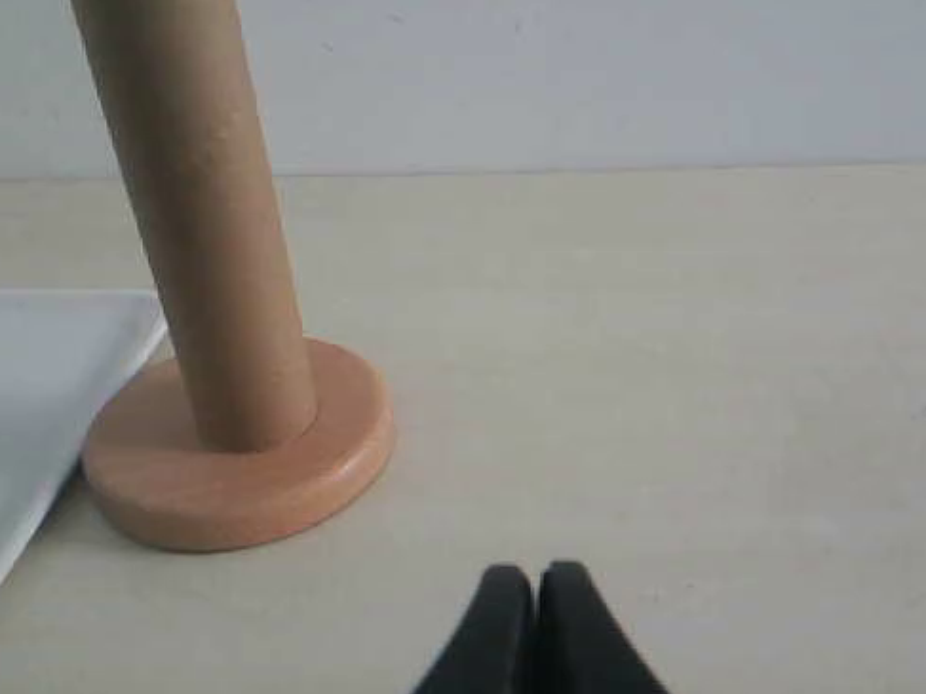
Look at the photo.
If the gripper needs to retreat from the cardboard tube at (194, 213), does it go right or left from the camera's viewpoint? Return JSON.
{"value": "right"}
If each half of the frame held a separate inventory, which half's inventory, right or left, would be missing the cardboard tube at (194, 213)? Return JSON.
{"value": "right"}
